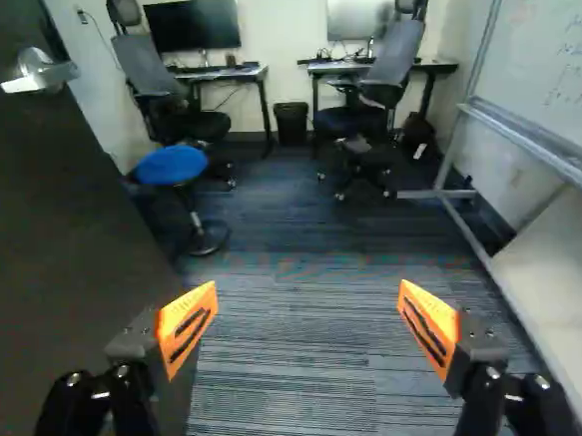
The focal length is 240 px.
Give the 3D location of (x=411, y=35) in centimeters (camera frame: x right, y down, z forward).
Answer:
(69.5, -104.9, 138.5)

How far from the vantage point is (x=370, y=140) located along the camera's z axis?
1654 millimetres

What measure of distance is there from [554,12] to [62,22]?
2.919 m

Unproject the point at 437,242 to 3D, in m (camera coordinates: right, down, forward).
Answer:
(0.890, 0.151, 1.390)

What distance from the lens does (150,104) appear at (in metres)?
1.666

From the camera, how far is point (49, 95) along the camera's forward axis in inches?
16.73

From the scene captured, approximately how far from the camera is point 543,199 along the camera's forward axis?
1095 millimetres

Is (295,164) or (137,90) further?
(295,164)

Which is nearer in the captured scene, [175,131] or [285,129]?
[175,131]

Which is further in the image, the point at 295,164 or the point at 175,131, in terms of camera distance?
the point at 295,164

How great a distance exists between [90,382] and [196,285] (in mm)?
1267

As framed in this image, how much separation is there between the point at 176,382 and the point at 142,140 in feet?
8.028

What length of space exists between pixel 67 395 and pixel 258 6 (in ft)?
9.727

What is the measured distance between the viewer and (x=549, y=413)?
0.246 ft

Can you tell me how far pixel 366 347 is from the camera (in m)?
0.950

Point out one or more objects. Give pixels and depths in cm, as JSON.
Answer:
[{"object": "door", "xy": [70, 224], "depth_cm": 43.8}, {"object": "whiteboard", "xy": [564, 68], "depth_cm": 74.2}, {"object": "blue stool", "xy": [172, 166], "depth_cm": 116.2}]

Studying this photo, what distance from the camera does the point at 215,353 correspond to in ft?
3.232

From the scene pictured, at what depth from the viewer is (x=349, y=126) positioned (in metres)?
1.528
